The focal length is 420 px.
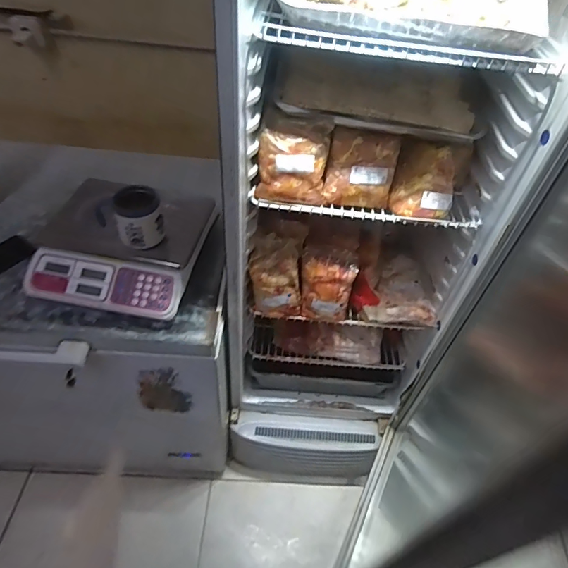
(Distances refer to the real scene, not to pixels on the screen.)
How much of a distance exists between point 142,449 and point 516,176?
123.5 centimetres

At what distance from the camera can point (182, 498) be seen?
1535 millimetres

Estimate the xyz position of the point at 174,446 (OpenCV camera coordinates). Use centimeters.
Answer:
(-33.8, 50.2, 139.6)

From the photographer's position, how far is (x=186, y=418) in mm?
1354

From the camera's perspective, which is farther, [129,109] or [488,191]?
[129,109]

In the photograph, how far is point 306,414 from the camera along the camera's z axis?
4.647 ft

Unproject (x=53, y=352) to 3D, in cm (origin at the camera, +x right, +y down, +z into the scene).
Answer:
(-53.1, 15.4, 102.9)

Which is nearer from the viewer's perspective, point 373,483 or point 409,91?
point 409,91

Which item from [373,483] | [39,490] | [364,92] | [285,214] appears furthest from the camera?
[373,483]

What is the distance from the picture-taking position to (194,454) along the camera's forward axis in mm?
1429

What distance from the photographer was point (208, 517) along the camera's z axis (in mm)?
1524

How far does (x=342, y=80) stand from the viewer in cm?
77.2

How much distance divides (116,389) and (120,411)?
0.071 metres

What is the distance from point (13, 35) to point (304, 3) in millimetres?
1107

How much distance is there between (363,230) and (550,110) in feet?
1.550

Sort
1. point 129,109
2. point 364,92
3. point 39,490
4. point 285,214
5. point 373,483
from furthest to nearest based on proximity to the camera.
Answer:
point 129,109
point 373,483
point 39,490
point 285,214
point 364,92

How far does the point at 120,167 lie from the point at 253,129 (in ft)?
2.056

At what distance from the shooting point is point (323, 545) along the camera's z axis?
1445mm

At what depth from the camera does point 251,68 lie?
2.068ft

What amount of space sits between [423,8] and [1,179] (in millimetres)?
1200

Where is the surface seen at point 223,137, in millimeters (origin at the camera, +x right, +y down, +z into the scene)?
(-93, -229, 650)

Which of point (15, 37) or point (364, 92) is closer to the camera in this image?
point (364, 92)

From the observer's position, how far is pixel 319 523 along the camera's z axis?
1.476 meters
